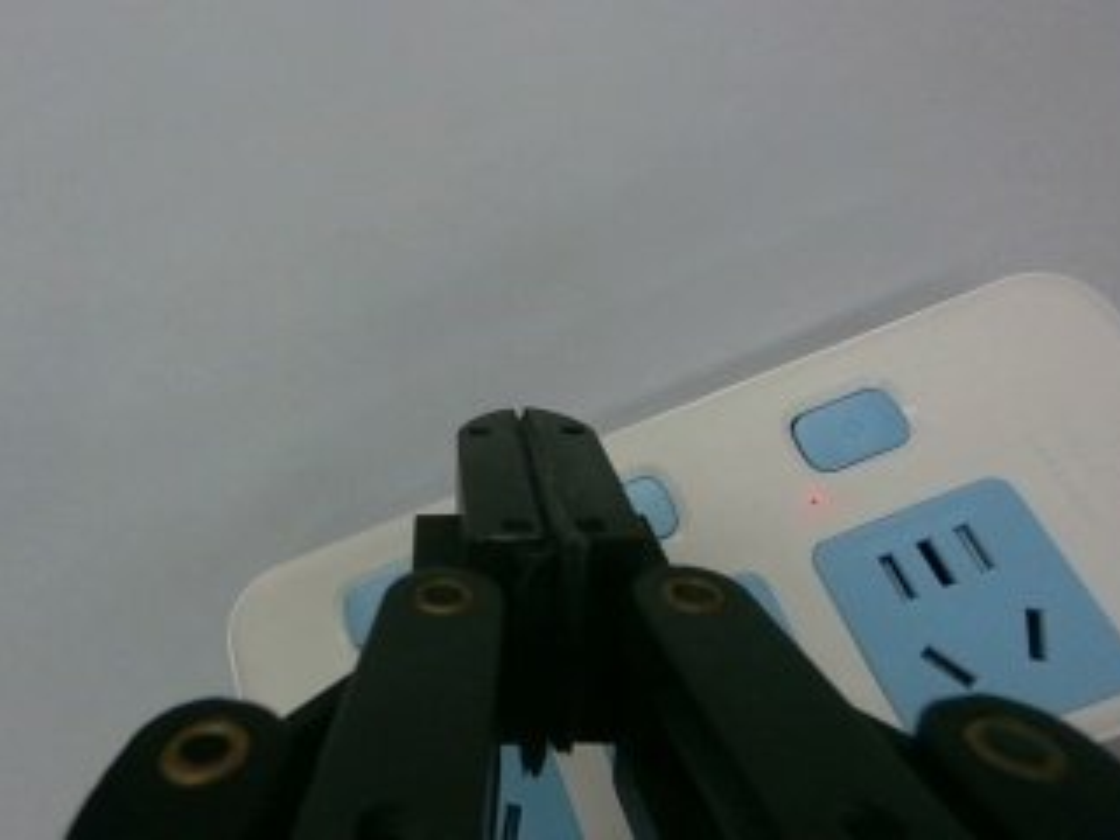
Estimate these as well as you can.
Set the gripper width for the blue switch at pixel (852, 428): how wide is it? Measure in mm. 13
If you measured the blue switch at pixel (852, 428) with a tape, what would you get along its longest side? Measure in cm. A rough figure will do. 2
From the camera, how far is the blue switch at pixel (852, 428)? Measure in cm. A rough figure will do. 14
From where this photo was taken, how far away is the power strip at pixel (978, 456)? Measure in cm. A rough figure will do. 13
